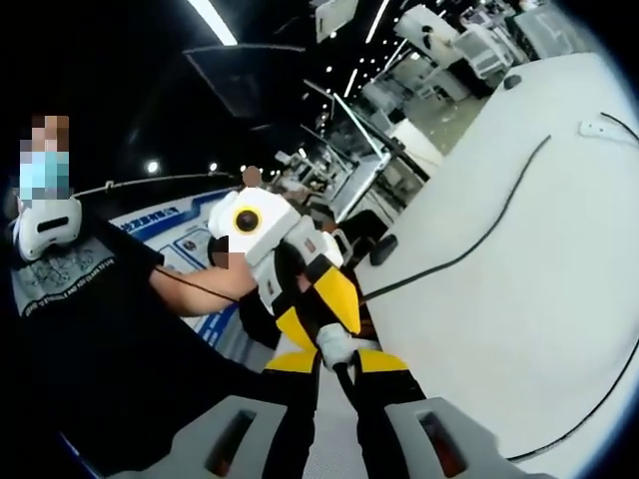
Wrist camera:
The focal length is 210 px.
Tell me the distance from the viewpoint to the gland @ x=334, y=345.

11.0 cm

Depth check: is the spot at x=353, y=75 in front of the spot at x=466, y=283 from the camera's point of view? True or false?

false

What's the distance from my viewpoint to the spot at x=439, y=120?

280.9 cm

Which sits further from the lens, the spot at x=433, y=289 or the spot at x=430, y=384?

the spot at x=433, y=289

What's the distance between the spot at x=353, y=75 and the gland @ x=334, y=345?

566.1 cm

Please compute the straight-line distance between the spot at x=430, y=384 and the spot at x=429, y=205.

43.8 cm

94 cm — is the spot at x=429, y=205 closer than that to the camera? True or false?

true

depth from camera for the spot at x=405, y=228

55.3 cm

